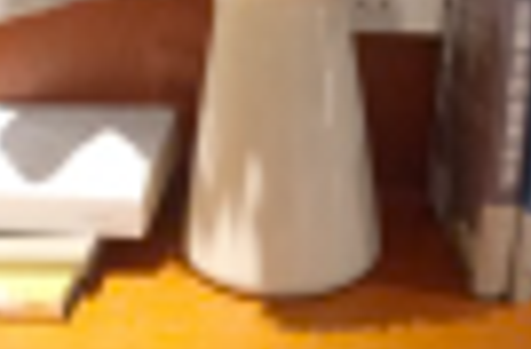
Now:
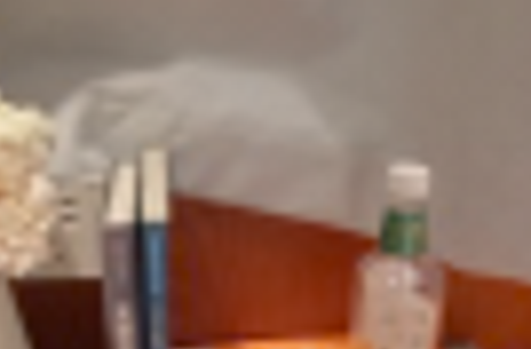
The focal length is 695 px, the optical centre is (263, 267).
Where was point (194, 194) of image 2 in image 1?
out of view
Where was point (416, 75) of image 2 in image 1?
out of view
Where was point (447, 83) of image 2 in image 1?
out of view
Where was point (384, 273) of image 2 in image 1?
out of view
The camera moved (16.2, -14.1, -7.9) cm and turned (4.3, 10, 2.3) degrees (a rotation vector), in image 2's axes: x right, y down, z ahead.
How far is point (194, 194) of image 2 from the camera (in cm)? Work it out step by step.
Match in image 1: out of view, so can't triangulate
Estimated depth ≈ 58.8 cm
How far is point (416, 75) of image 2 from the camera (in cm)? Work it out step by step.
Match in image 1: out of view, so can't triangulate
Estimated depth ≈ 54.0 cm
